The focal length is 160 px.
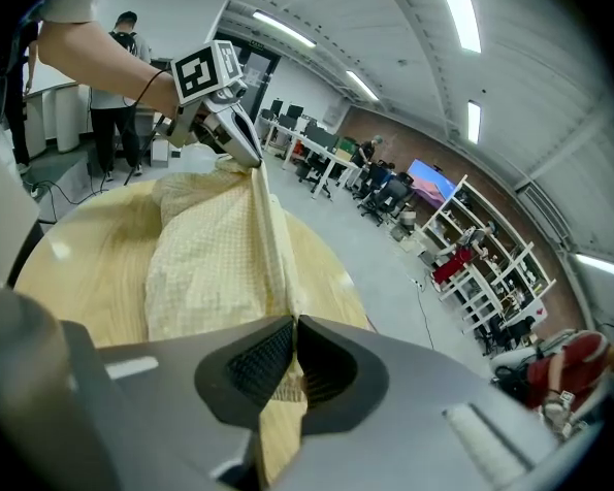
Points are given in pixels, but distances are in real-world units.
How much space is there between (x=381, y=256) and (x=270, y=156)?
130.85 inches

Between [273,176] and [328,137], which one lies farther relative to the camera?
[273,176]

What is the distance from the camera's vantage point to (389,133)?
3710mm

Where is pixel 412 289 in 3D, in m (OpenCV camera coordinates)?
(1.470, 0.618, 1.923)

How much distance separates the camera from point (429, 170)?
2.90m

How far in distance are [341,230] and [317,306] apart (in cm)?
203.0

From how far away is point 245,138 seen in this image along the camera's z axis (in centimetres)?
20.1

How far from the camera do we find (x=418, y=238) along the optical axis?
9.955ft

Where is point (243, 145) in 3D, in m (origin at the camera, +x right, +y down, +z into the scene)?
(-0.094, -0.149, 0.196)

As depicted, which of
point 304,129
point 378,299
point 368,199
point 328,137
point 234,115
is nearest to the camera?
point 234,115

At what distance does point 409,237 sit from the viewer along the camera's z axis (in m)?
3.06

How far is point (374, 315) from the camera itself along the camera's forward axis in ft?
4.32

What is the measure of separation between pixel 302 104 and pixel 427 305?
6.03 metres

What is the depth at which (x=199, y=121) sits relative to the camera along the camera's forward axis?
0.506ft

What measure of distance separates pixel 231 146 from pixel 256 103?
5.37 metres

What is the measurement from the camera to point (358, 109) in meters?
4.23

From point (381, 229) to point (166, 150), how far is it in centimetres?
373.0

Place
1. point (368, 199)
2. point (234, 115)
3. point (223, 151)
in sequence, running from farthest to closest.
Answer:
1. point (368, 199)
2. point (223, 151)
3. point (234, 115)

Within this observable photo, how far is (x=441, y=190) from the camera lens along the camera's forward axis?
2790mm

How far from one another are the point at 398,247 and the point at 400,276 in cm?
99.0

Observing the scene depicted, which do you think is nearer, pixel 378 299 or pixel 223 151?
pixel 223 151

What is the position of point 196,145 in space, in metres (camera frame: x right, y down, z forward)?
(-2.105, -1.907, 2.253)

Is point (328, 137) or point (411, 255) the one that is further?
point (411, 255)
